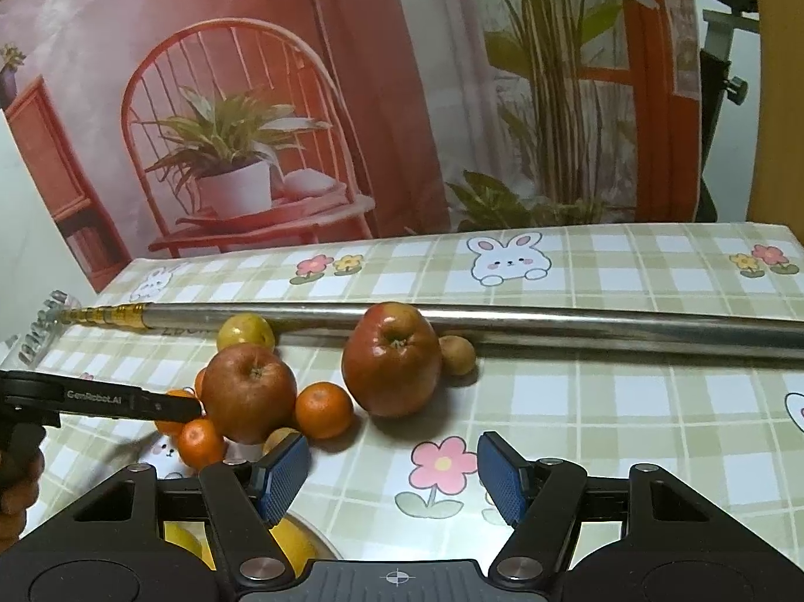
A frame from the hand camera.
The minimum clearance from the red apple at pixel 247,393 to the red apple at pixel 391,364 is 3.4 cm.
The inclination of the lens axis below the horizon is 36 degrees.
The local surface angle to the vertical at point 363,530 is 90 degrees.
